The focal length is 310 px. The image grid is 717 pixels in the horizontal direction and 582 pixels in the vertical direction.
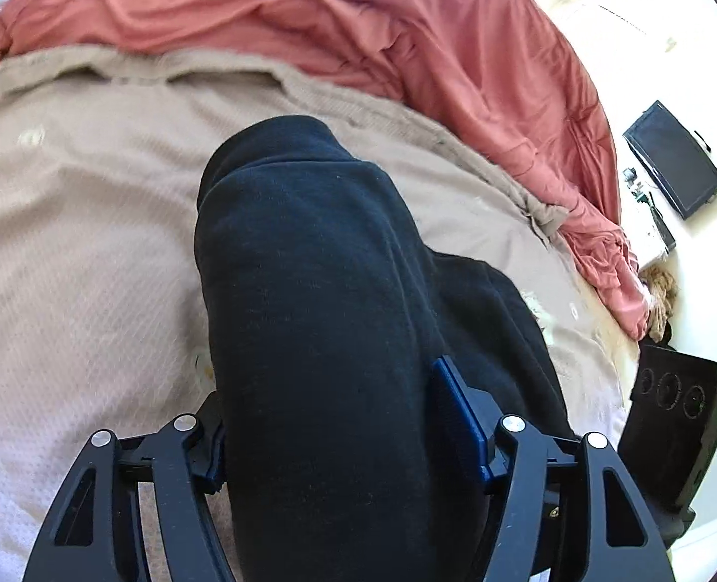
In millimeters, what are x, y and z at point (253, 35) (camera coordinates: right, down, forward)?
(-133, -334, 283)

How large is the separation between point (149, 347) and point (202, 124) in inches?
8.40

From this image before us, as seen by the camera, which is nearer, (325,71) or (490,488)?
(490,488)

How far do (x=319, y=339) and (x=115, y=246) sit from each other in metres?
0.163

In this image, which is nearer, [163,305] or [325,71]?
[163,305]

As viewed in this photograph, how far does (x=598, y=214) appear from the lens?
65.1 cm

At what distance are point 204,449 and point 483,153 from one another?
569 mm

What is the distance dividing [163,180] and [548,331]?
18.16 inches

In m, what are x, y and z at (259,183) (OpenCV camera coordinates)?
(-0.032, -0.036, 0.095)

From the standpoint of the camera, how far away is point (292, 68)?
315 mm

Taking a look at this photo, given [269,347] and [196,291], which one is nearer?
[269,347]

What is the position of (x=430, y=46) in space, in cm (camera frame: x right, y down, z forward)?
(11.5, -37.8, 36.0)

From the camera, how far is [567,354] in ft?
1.212

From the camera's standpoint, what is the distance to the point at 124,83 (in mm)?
204

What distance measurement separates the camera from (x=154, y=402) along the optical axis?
0.126 m

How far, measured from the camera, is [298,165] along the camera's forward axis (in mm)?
103

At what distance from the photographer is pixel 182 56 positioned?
0.753ft

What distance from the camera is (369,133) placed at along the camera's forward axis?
1.207 feet

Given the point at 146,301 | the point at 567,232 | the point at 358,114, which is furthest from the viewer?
the point at 567,232

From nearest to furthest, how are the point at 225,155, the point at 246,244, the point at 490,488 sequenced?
1. the point at 490,488
2. the point at 246,244
3. the point at 225,155

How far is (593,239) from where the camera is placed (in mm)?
654

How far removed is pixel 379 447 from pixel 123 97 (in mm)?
360

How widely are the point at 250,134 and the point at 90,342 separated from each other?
0.138 metres
